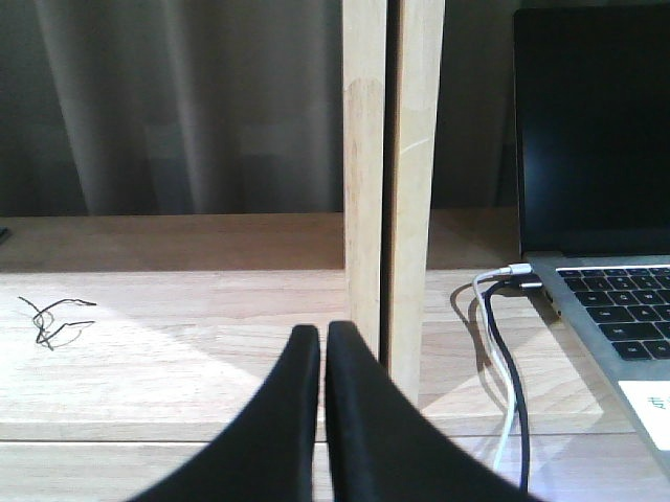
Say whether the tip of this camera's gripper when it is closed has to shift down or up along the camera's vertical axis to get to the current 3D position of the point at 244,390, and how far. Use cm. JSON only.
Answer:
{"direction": "down", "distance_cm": 7.4}

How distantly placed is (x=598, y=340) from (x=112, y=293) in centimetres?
37.4

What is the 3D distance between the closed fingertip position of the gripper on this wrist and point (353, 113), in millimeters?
141

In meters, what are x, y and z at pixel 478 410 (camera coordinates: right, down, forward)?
(0.094, 0.111, 0.319)

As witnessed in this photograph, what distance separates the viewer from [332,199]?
0.659m

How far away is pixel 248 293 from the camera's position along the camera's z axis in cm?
43.5

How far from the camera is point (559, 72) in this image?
46.3 cm

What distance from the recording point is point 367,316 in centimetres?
27.8

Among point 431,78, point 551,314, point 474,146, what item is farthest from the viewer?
point 474,146

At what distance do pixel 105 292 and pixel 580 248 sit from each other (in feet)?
1.348

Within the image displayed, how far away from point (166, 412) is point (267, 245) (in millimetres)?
219

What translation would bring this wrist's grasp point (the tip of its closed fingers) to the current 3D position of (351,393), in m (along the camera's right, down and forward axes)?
(0.004, -0.003, -0.035)

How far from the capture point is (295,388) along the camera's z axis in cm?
8.7

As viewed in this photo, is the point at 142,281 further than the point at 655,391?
Yes

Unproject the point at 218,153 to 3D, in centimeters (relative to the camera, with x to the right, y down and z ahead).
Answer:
(-13.0, -9.3, 63.9)

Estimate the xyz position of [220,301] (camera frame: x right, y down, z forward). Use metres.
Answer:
(-0.084, 0.060, 0.425)

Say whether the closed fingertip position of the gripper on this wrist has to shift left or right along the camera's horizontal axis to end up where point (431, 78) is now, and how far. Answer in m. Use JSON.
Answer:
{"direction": "right", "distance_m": 0.047}

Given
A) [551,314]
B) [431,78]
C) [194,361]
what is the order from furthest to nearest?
[551,314] > [194,361] > [431,78]

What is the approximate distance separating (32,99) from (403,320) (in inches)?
22.45

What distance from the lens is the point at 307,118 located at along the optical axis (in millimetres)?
624

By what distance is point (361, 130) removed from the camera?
0.775 ft

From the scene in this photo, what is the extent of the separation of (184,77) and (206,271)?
0.820ft

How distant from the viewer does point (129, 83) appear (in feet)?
1.975

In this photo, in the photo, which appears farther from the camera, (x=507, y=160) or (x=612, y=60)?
(x=507, y=160)

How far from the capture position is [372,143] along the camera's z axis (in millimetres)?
240

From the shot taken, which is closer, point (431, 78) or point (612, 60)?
point (431, 78)

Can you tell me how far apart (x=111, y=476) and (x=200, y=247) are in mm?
229
